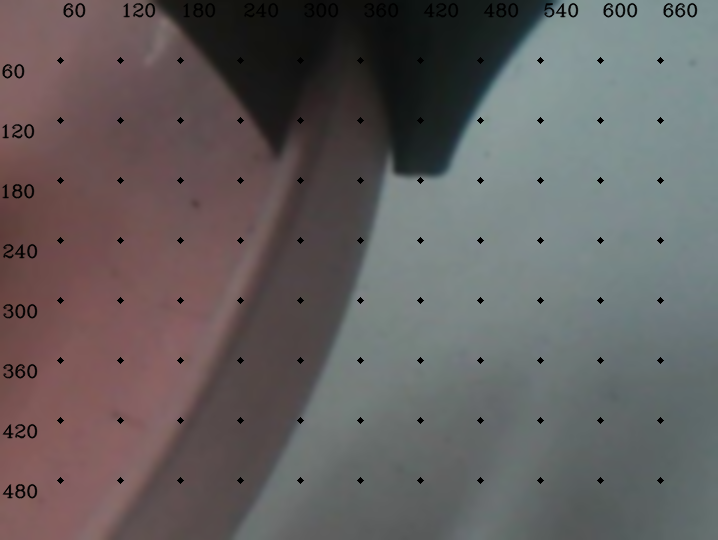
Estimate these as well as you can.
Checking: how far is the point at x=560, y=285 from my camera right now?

21 cm, roughly.

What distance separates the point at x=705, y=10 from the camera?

I'd estimate 21 cm.

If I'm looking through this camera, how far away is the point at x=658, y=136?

Around 21 cm.

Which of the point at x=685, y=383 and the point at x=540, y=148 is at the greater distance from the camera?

That's the point at x=540, y=148.

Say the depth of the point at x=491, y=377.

Approximately 21 cm.

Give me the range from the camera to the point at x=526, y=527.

The camera is 19 cm from the point at x=526, y=527.

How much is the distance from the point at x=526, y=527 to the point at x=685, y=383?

Roughly 4 cm in a straight line.

